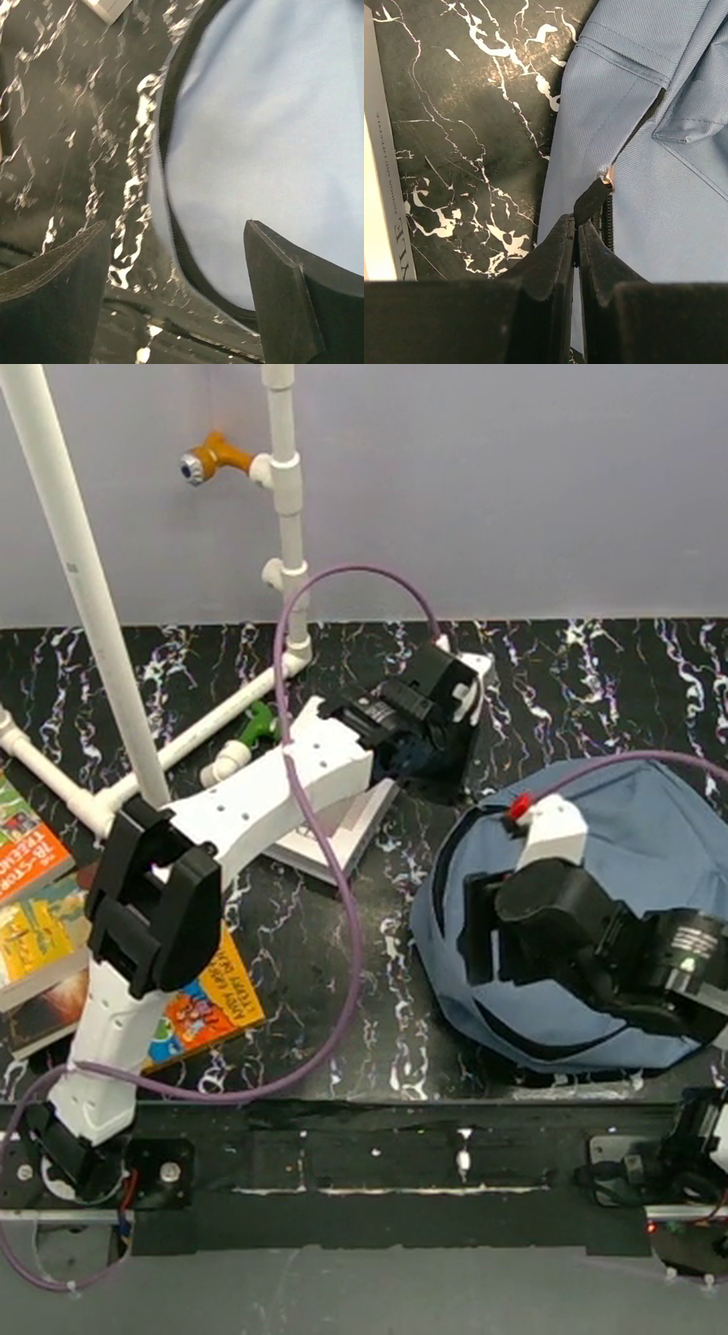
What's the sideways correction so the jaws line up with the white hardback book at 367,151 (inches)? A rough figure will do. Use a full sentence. To line the gripper up with the white hardback book at 367,151, it needs to move 4 inches to the left.
